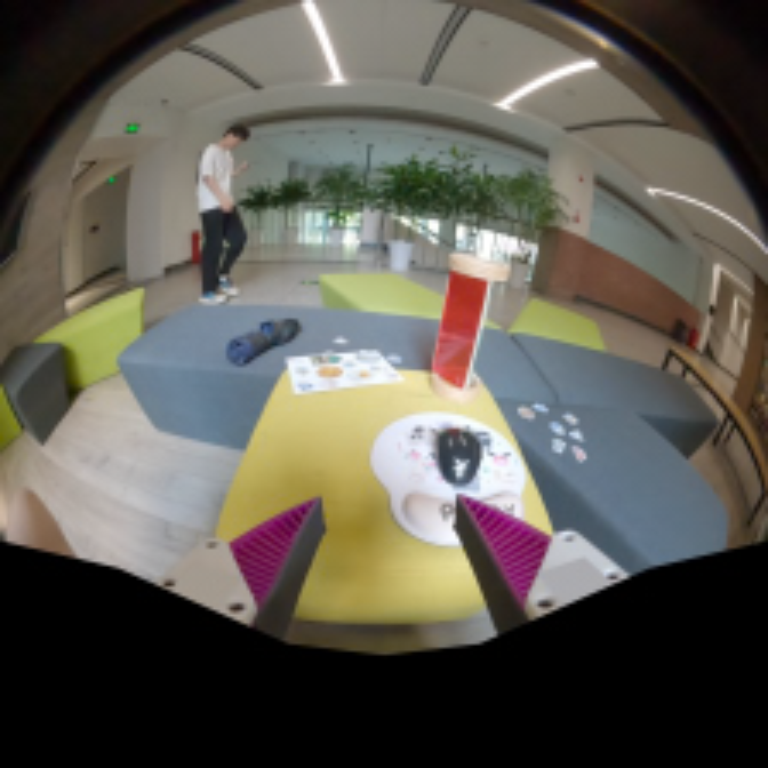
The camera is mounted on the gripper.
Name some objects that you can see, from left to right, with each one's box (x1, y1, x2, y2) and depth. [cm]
gray ottoman: [117, 305, 555, 449]; 68.0 cm
green potted plant: [240, 182, 274, 243]; 506.5 cm
green potted plant: [274, 178, 312, 243]; 514.9 cm
green potted plant: [312, 165, 363, 247]; 521.2 cm
lime green ottoman: [319, 274, 446, 319]; 125.4 cm
green potted plant: [367, 154, 442, 271]; 334.7 cm
white mouse pad: [370, 411, 528, 545]; 39.8 cm
black computer mouse: [435, 429, 483, 487]; 38.0 cm
green potted plant: [497, 171, 566, 288]; 350.7 cm
lime green ottoman: [507, 298, 607, 350]; 133.1 cm

